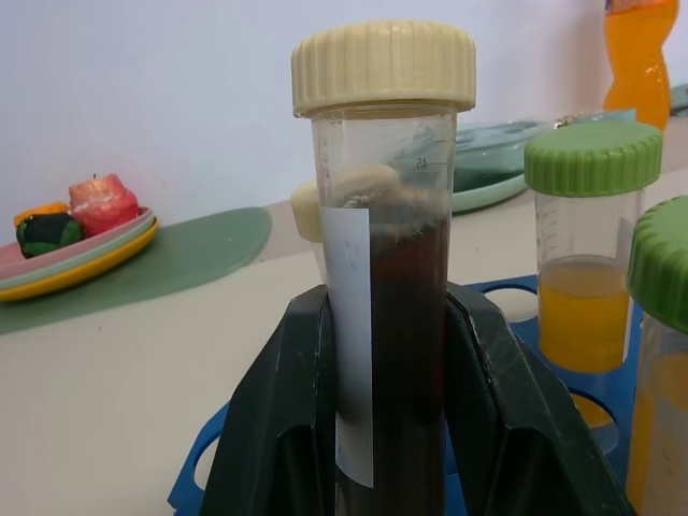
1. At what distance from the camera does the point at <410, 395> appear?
7.9 cm
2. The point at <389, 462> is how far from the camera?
8.2 cm
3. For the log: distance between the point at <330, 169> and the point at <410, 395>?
4.3 cm
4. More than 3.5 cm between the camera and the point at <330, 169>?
yes
